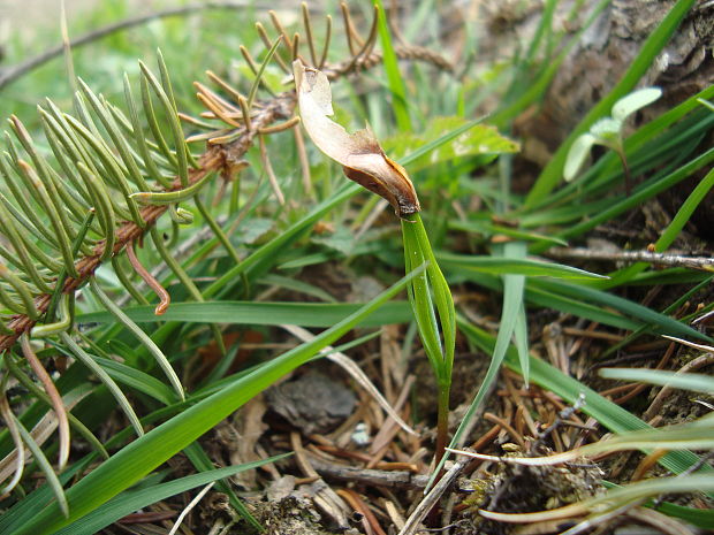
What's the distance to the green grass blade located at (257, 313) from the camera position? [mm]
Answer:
About 87 mm.
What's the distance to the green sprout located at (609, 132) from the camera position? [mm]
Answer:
About 94 mm.
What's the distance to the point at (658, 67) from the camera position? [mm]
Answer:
About 98 mm.
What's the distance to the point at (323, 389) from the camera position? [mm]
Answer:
About 97 mm.
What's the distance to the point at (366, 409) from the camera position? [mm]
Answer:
About 98 mm.
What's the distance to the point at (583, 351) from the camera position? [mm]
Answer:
About 95 mm.
